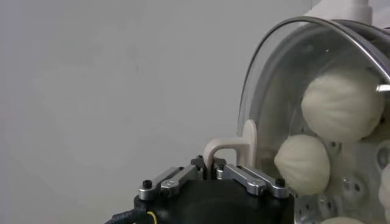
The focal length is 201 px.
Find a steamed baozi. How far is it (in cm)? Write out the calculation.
Position in the image: (302, 164)
Edges: (281, 176), (326, 153)
Span in pixels = √((326 - 281)² + (176 - 153)²) = 51 px
Real span ≈ 6.1 cm
Distance = focal length × real span / span in pixels = 201 × 6.1 / 51 = 24.0 cm
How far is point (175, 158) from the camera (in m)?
0.52
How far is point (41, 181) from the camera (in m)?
0.50
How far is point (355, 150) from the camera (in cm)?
20.4
